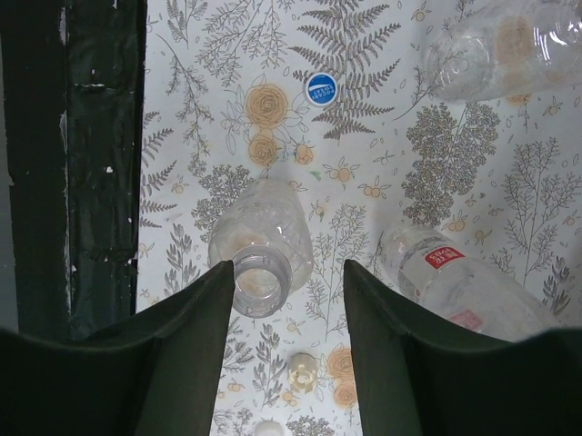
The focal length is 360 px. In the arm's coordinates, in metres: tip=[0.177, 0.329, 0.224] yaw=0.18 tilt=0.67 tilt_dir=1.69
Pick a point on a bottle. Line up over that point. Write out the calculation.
Bottle: pixel (261, 232)
Spot straight below the gripper: (287, 262)
Error right in the picture ≈ -0.012 m
Error up in the picture ≈ 0.007 m
Picture right, in the arm's axes = (cos(yaw), sin(yaw)) = (cos(0.18), sin(0.18)) = (0.984, 0.179)
Picture up, in the arm's axes = (-sin(yaw), cos(yaw)) = (-0.179, 0.984)
Move = error right × picture right + error up × picture up = -0.012 × (0.984, 0.179) + 0.007 × (-0.179, 0.984) = (-0.013, 0.005) m
New position = tip + move = (0.177, 0.329) + (-0.013, 0.005) = (0.164, 0.334) m
Length of the move = √((-0.013)² + 0.005²) = 0.014 m
Lined up before moving (within 0.02 m)? 0.014 < 0.02, so yes
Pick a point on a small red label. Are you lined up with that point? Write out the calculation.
Small red label: pixel (443, 254)
Spot straight below the gripper: (287, 262)
Error right in the picture ≈ 0.122 m
Error up in the picture ≈ -0.031 m, after correcting for the viewing angle (in raw pixels, the point is above the landing spot)
Picture right, in the arm's axes = (cos(yaw), sin(yaw)) = (cos(0.18), sin(0.18)) = (0.984, 0.179)
Picture up, in the arm's axes = (-sin(yaw), cos(yaw)) = (-0.179, 0.984)
Move = error right × picture right + error up × picture up = 0.122 × (0.984, 0.179) + (-0.031) × (-0.179, 0.984) = (0.126, -0.009) m
New position = tip + move = (0.177, 0.329) + (0.126, -0.009) = (0.303, 0.320) m
Length of the move = √(0.126² + (-0.009)²) = 0.126 m
Lined up (within 0.02 m)? 0.126 ≥ 0.02, so no
